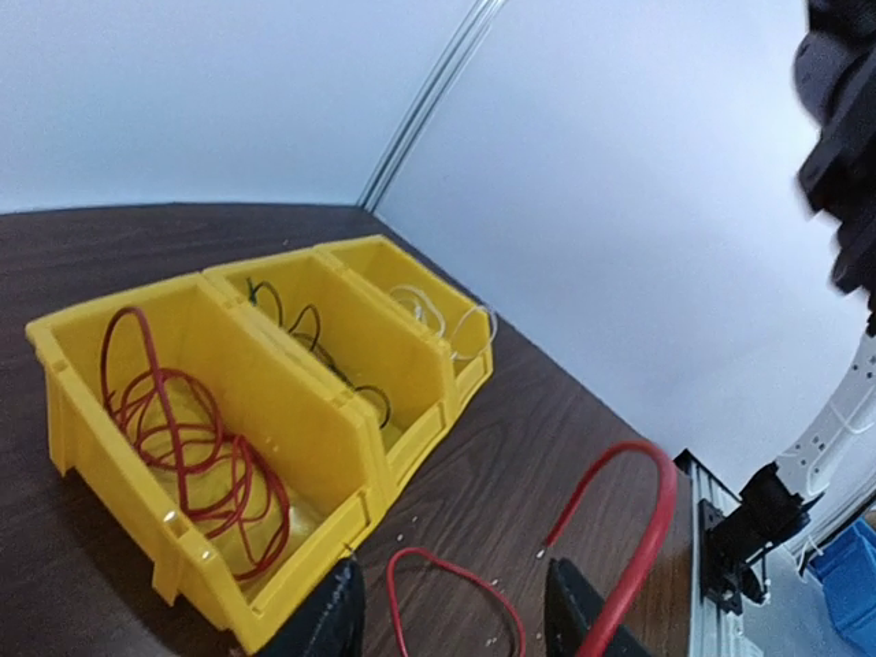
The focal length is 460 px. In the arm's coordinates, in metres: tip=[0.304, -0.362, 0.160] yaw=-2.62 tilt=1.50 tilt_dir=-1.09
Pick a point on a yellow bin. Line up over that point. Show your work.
Yellow bin: pixel (315, 434)
Going straight down, the gripper lands: below the image
Error right in the image ≈ -0.031 m
Error up in the image ≈ 0.131 m
Image right, in the arm's axes = (cos(yaw), sin(yaw)) = (cos(-2.62), sin(-2.62)) = (-0.867, -0.498)
Image up, in the arm's axes = (-sin(yaw), cos(yaw)) = (0.498, -0.867)
Move = error right × image right + error up × image up = -0.031 × (-0.867, -0.498) + 0.131 × (0.498, -0.867) = (0.092, -0.098) m
New position = tip + move = (0.304, -0.362) + (0.092, -0.098) = (0.396, -0.460) m
Length of the move = √(0.092² + (-0.098)²) = 0.134 m
Lined up before the move (within 0.02 m)? 0.134 ≥ 0.02, so no
